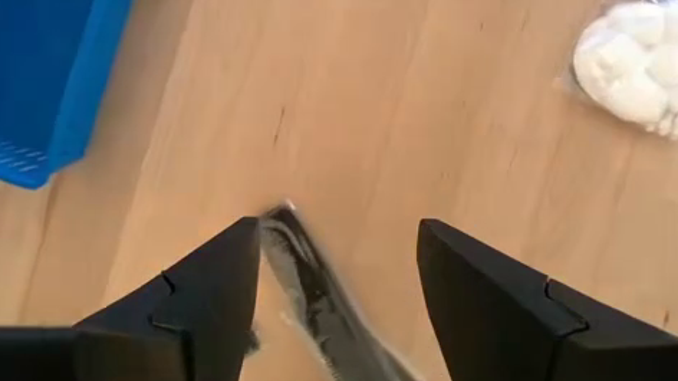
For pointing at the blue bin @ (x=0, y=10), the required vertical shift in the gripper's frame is up.
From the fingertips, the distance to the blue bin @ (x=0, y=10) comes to 0.286 m.
